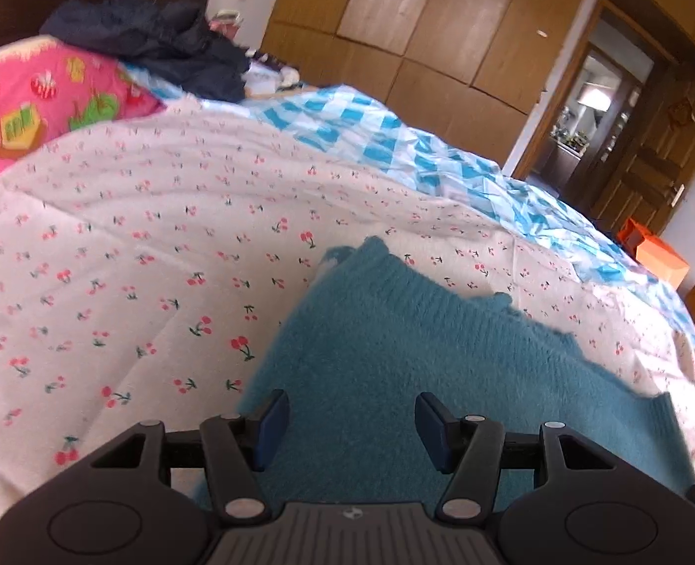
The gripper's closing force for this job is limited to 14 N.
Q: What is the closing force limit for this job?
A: 14 N
Q: Estimate the camera's range to the bed located at (127, 266). In centimetres, please.
A: 23.3
Q: please estimate depth for the teal sweater located at (399, 366)
In centimetres, please.
A: 20.6
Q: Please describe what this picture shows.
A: A black two-fingered gripper is over a bed with a cherry-print sheet, where a fuzzy teal garment lies in front of a blue and white checked cloth, with wooden panels and a doorway behind.
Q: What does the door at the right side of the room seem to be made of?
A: The door seems to be made of wood.
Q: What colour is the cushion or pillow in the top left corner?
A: It is mostly bright pink.
